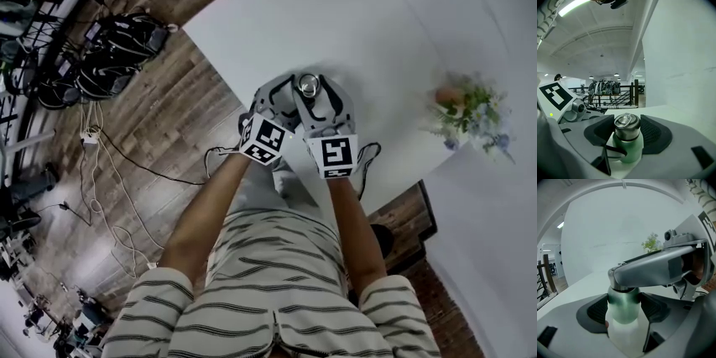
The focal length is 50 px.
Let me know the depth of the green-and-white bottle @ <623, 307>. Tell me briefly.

Somewhere near 8.8 cm.

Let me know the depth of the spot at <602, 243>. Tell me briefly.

Somewhere near 48.3 cm.

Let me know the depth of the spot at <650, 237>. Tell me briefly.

Somewhere near 35.8 cm.

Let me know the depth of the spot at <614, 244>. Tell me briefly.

Somewhere near 49.4 cm.

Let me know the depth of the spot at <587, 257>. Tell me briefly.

Somewhere near 50.2 cm.

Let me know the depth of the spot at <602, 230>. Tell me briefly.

Somewhere near 45.1 cm.

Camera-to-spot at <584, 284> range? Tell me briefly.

Depth: 29.9 cm.

